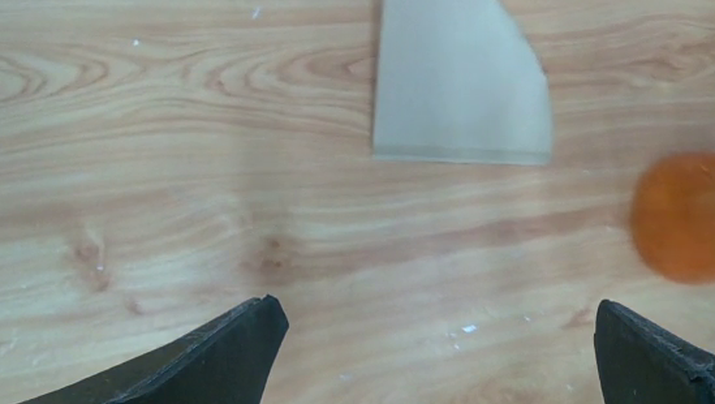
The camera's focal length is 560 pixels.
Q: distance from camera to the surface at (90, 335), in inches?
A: 12.0
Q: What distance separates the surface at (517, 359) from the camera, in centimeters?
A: 33.5
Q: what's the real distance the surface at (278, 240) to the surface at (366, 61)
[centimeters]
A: 11.6
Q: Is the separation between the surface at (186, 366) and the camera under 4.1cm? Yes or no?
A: No
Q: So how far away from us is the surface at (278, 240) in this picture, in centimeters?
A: 32.2
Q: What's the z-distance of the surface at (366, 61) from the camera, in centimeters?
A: 34.0
